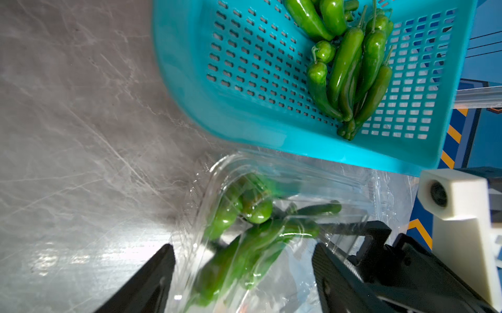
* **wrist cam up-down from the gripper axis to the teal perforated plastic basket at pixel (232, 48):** 9.7 centimetres up
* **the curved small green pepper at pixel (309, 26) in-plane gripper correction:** 7.0 centimetres right, then 11.8 centimetres up
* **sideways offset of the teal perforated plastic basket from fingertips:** 1.3 centimetres left
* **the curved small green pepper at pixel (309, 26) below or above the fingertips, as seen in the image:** above
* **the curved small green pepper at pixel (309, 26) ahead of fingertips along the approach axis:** 17.0 centimetres
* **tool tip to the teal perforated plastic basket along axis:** 13.3 centimetres
